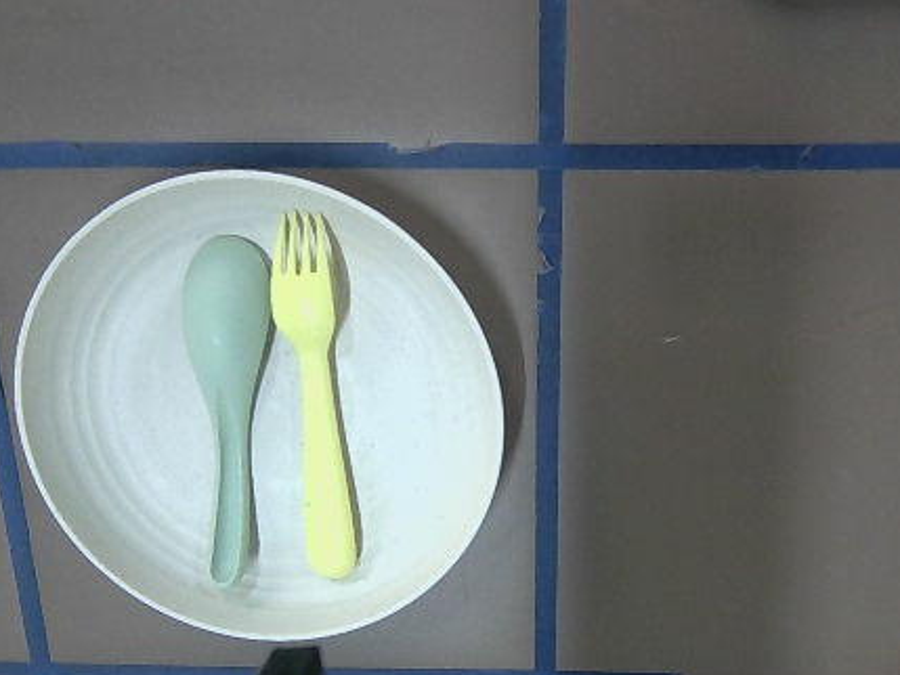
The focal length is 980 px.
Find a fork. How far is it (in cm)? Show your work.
Location: (324, 432)
Opposite edges: (300, 211), (327, 577)
Size in the image = sqrt((327 - 300)^2 + (577 - 211)^2) = 367 px
True size: about 15.6 cm
Distance = focal length * true size / size in the image = 980 * 15.6 / 367 = 41.7 cm
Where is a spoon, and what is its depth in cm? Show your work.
Location: (229, 390)
Opposite edges: (228, 235), (228, 585)
Size in the image = 585 - 235 = 350 px
True size: about 15.0 cm
Distance = focal length * true size / size in the image = 980 * 15.0 / 350 = 42.0 cm
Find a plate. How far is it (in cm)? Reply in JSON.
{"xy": [414, 411], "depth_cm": 41.8}
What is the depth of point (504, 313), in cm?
40.7
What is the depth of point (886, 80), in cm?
37.4
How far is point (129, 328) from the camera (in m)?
0.41
